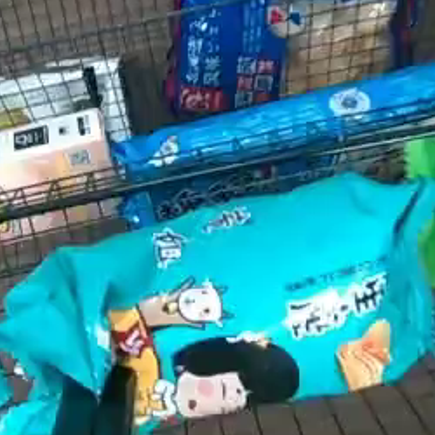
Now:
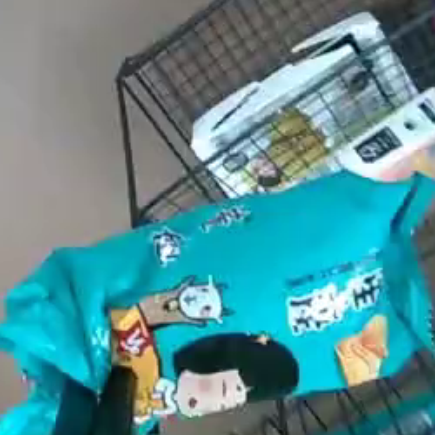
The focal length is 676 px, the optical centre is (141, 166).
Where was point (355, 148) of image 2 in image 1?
[14, 134]
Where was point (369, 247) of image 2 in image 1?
moved
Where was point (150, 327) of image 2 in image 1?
moved
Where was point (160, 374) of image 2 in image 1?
moved
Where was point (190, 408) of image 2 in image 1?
moved
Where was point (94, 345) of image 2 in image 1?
moved
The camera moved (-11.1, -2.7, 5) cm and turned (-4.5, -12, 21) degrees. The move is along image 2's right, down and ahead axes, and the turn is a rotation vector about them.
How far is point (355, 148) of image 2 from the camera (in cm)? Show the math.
Same point in image 1: (14, 134)
Lens distortion: small
Corrected for the turn = (14, 134) rotated by (4.5, 12, -21) degrees = (141, 104)
Parallax in x = 141 - 355 = -214 px
Pixels from centre = 141 - 141 = 0 px
Depth = (focal length · move right - pixels from centre · move ahead) / parallax = (676 · (-11.1) - 0 · 5) / (-214) = (-7503.6 - 0) / (-214) = -7503.6 / (-214) = 35.1 cm
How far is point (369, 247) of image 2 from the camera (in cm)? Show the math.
Same point in image 1: it moved, so can't triangulate
Depth by eye ≈ 15.0 cm
